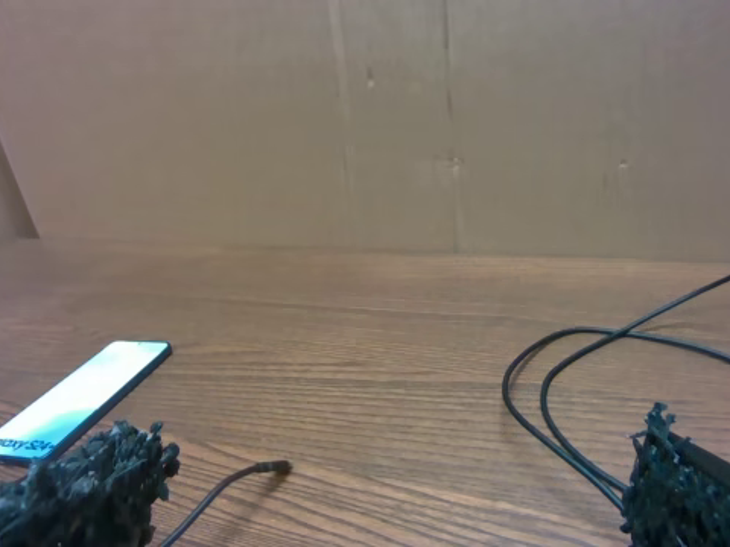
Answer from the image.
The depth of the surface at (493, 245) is 24.9 in.
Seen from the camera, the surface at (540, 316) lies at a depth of 19.0 in.
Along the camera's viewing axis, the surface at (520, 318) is 19.1 in out.
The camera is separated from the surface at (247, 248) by 30.9 in.
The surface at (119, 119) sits 31.3 in from the camera.
